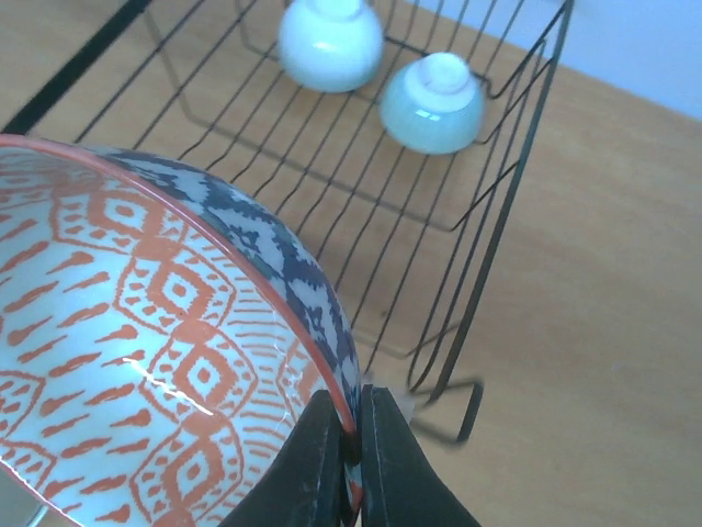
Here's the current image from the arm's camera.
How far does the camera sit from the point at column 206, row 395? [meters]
0.142 meters
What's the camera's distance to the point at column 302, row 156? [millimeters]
461 millimeters
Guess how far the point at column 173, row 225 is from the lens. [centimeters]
12.3 centimeters
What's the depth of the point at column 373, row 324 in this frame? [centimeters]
40.0 centimeters
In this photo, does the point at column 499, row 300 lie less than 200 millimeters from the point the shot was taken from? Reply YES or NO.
NO
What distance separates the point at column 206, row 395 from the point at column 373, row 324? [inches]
10.5 inches
